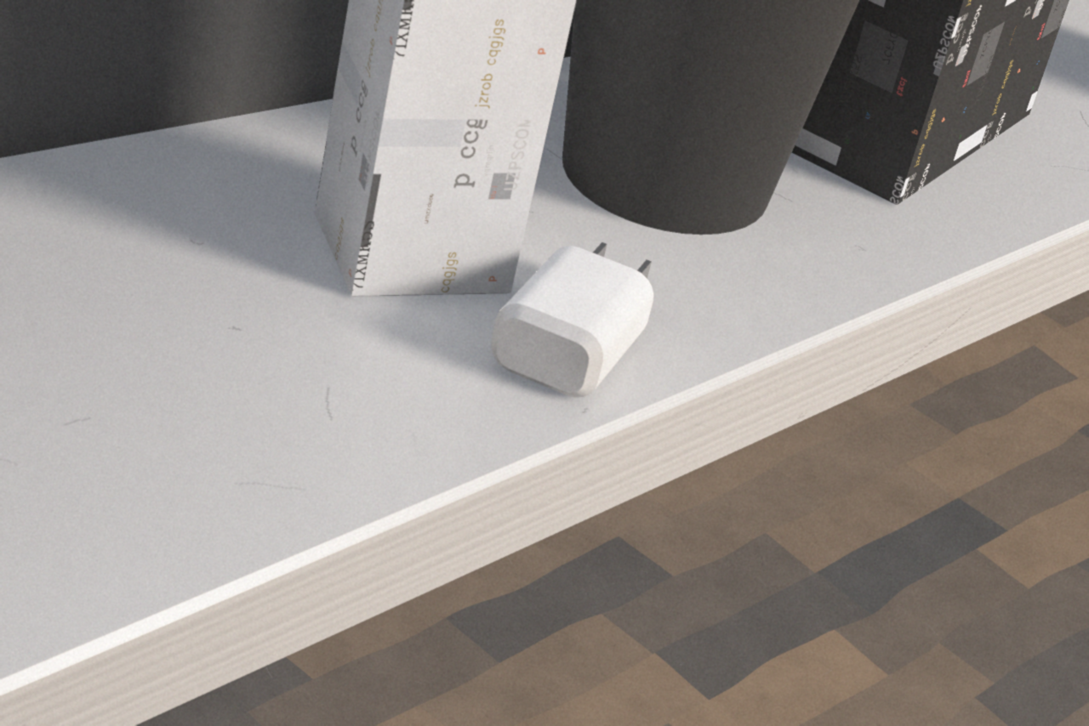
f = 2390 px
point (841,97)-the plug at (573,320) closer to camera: The plug at (573,320)
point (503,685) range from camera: 1754 millimeters
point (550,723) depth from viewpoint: 1730 millimeters
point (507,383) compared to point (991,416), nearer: Point (507,383)
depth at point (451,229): 599 millimeters
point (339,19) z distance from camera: 670 millimeters
